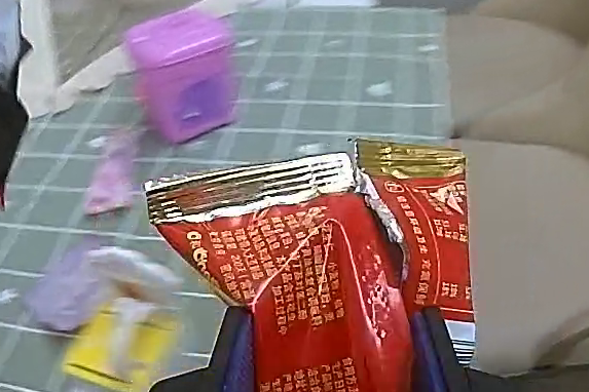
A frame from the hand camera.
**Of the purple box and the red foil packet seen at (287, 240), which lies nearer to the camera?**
the red foil packet

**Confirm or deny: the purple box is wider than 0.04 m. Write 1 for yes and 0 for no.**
1

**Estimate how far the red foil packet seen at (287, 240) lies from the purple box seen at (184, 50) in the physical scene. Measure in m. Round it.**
about 0.40 m

